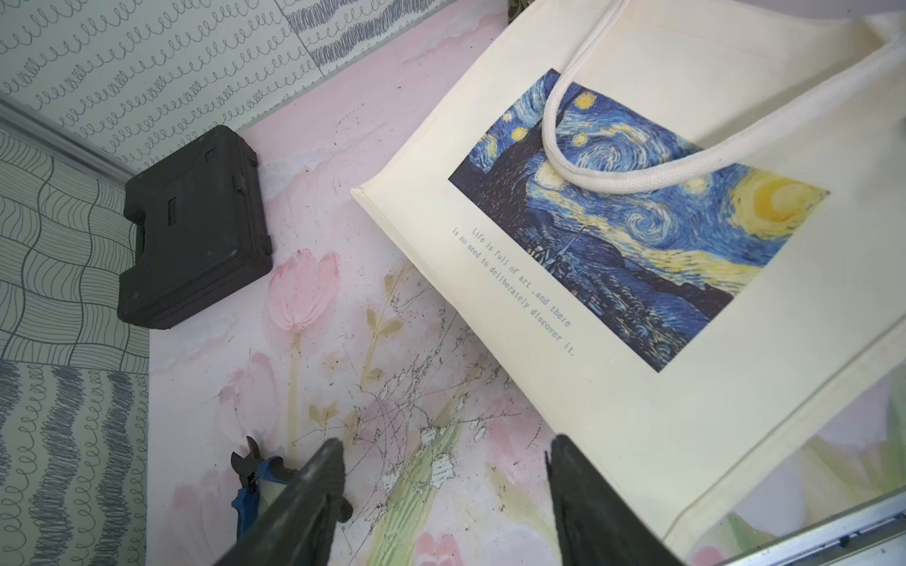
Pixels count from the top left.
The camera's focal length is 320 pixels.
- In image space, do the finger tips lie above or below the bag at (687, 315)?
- Below.
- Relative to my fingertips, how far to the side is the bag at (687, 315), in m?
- Right: 0.135 meters.
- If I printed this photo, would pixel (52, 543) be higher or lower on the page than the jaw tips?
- Lower.
